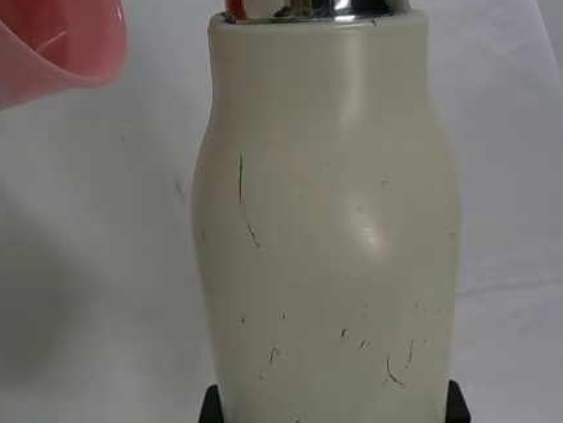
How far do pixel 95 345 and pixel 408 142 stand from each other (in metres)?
0.181

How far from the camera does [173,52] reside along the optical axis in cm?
40.9

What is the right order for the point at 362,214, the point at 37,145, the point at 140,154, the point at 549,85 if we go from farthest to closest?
the point at 549,85
the point at 140,154
the point at 37,145
the point at 362,214

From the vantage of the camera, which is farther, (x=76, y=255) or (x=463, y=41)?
(x=463, y=41)

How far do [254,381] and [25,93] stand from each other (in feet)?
0.307

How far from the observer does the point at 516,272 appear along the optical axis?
474 mm

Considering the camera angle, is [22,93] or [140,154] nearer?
[22,93]

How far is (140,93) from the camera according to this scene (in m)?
0.340

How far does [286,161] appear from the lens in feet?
0.354

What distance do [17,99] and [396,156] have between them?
98 millimetres

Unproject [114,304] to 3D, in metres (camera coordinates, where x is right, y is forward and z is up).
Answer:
(-0.081, 0.253, -0.046)

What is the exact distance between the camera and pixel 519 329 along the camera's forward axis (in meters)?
0.470

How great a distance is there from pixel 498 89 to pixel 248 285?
45.9cm

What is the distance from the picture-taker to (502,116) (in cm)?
49.4

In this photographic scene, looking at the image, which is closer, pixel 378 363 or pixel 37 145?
pixel 378 363

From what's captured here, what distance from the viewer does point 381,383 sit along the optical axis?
12.7cm

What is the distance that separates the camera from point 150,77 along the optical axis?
0.360 meters

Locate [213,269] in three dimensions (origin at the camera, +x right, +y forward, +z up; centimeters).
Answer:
(-1.7, 12.6, -1.4)

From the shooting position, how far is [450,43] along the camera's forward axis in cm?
51.7

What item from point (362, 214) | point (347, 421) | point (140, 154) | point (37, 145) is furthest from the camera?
point (140, 154)

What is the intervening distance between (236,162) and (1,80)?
0.060 m

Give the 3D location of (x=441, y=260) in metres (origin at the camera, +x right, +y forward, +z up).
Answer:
(0.039, 0.123, -0.012)

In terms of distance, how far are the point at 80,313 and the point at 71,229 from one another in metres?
0.040
